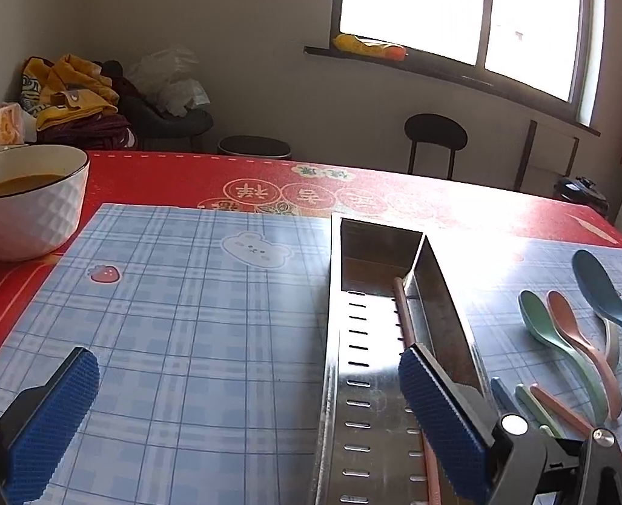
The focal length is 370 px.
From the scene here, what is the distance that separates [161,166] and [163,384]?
1.262ft

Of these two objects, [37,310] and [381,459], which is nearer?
[381,459]

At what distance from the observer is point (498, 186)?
1.50m

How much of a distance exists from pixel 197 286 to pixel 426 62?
134.4cm

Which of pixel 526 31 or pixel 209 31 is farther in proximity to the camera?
pixel 526 31

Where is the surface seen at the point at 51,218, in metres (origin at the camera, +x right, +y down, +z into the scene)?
(-0.210, -0.027, 0.251)

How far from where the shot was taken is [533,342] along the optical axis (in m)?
0.28

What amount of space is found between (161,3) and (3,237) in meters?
1.11

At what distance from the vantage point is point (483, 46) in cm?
131.5

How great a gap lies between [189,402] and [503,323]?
0.27 meters

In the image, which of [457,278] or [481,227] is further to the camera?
[481,227]

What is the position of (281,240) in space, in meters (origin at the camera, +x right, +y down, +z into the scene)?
(-0.029, -0.011, 0.363)

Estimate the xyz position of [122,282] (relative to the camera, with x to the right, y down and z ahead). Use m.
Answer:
(-0.145, 0.024, 0.263)

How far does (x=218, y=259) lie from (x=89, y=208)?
6.87 inches

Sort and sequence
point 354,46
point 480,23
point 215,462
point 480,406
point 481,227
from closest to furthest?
point 480,406
point 215,462
point 481,227
point 354,46
point 480,23

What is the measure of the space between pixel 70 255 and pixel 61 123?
47.2 centimetres

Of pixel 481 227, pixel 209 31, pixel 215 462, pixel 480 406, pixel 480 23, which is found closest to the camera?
pixel 480 406

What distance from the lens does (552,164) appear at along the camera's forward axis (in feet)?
4.87

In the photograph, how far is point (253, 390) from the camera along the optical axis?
0.20 metres

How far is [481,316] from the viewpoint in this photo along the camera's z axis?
30.5 centimetres

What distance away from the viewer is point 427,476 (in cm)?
16.9

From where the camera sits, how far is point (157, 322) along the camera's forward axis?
0.24m

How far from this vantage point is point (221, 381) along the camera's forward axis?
0.675 feet
